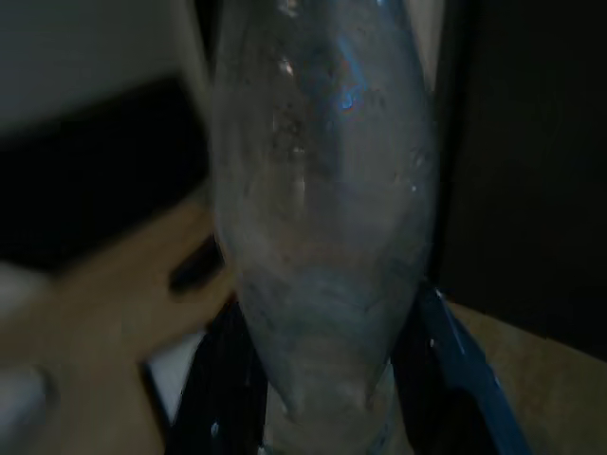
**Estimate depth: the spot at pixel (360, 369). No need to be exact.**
7 centimetres

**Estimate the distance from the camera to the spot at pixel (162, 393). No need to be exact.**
28 centimetres

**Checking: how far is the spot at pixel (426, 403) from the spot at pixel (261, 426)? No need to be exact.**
3 centimetres

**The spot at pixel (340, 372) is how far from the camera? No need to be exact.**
7 centimetres

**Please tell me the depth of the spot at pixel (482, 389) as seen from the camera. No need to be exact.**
6 centimetres

